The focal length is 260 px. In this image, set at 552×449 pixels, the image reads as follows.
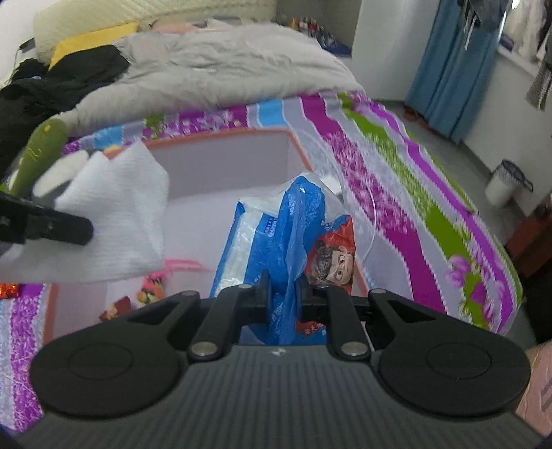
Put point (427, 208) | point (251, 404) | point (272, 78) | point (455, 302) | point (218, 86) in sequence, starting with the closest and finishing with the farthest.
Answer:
point (251, 404) → point (455, 302) → point (427, 208) → point (218, 86) → point (272, 78)

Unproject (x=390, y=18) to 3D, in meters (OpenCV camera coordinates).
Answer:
(0.766, -1.356, 1.276)

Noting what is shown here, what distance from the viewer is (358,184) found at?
46.2 cm

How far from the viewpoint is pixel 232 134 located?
1.161 ft

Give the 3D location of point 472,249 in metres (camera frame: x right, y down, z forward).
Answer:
(0.360, 0.067, 0.379)

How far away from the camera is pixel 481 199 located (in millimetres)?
1365

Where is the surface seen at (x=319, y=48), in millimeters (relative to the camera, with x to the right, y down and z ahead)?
(169, -708, 931)

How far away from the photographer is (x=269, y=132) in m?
0.363

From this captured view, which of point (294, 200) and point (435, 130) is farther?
point (435, 130)

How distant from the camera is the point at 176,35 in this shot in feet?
2.714

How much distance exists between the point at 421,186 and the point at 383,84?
167.6cm

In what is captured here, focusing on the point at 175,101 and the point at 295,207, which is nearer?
the point at 295,207

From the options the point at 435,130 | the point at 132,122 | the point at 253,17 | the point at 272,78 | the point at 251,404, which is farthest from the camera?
the point at 435,130

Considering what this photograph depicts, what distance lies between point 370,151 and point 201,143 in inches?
14.29

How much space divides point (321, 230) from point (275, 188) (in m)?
0.304

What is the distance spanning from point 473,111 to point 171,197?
2103 millimetres

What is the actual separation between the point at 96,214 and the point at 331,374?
0.165 m

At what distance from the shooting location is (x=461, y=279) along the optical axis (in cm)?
33.6

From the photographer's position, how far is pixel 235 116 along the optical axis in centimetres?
55.0

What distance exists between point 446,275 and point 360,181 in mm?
234

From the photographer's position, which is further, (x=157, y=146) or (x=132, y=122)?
(x=132, y=122)

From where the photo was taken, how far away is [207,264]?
337 mm

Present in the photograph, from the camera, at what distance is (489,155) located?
1470 millimetres
